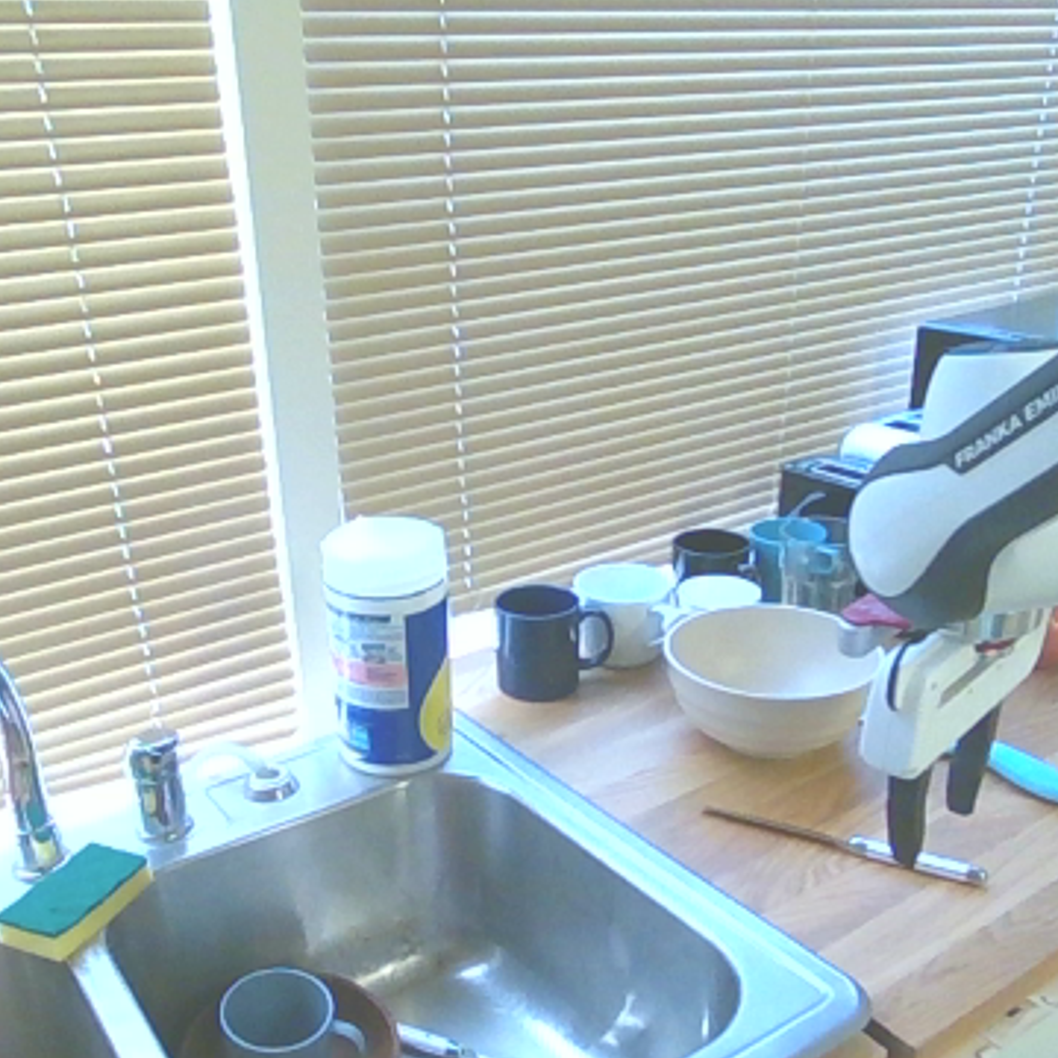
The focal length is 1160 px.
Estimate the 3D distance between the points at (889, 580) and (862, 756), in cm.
16.5
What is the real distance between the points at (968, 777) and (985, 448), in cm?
37.5
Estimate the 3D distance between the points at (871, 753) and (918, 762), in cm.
2.8
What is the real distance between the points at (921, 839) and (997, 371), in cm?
31.2
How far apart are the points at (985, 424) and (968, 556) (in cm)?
6.5
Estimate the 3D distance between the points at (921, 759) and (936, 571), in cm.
18.5
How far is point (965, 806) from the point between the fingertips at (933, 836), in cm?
4.1
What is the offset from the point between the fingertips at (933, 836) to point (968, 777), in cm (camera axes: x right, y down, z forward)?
3.0, -4.0, 1.0
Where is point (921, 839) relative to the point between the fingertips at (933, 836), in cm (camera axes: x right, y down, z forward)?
-2.9, -0.7, -4.8
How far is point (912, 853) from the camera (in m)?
0.783
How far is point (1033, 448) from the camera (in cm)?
51.7
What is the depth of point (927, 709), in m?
0.703
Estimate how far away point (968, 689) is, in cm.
74.5
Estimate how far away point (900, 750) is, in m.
0.707
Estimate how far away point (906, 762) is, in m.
0.707
